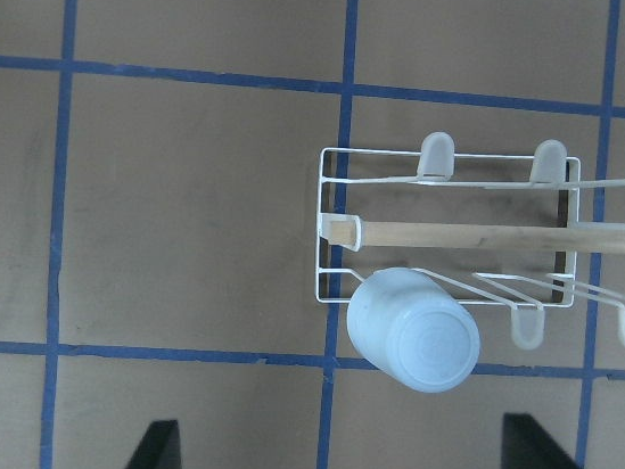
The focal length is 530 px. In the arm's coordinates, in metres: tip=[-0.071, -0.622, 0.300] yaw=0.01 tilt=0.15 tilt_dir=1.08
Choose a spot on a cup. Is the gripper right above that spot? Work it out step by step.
Cup: at (408, 328)
Where the gripper would land: (289, 311)
Error right in the picture ≈ 0.062 m
Error up in the picture ≈ 0.006 m, ignoring height (the point only appears below the landing spot because of the viewpoint)
Picture right, in the arm's axes = (cos(yaw), sin(yaw)) = (cos(0.01), sin(0.01)) = (1.000, 0.010)
Picture up, in the arm's axes = (-sin(yaw), cos(yaw)) = (-0.010, 1.000)
Move = error right × picture right + error up × picture up = 0.062 × (1.000, 0.010) + 0.006 × (-0.010, 1.000) = (0.062, 0.007) m
Target = tip + move = (-0.071, -0.622) + (0.062, 0.007) = (-0.009, -0.615) m
Length of the move = √(0.062² + 0.007²) = 0.062 m
Lined up (within 0.02 m)? 0.062 ≥ 0.02, so no
